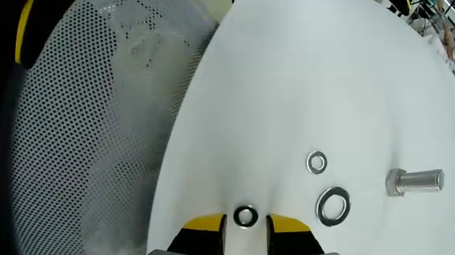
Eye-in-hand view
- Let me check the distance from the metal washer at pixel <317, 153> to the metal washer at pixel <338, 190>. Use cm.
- Best guess: 3.9 cm.
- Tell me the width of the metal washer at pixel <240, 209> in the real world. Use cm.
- roughly 2.0 cm
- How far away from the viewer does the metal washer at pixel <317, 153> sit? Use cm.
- The camera is 13.1 cm from the metal washer at pixel <317, 153>.
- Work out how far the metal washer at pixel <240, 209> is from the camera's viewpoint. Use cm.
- The camera is 12.6 cm from the metal washer at pixel <240, 209>.
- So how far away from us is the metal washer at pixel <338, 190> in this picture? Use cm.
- Somewhere near 12.3 cm.
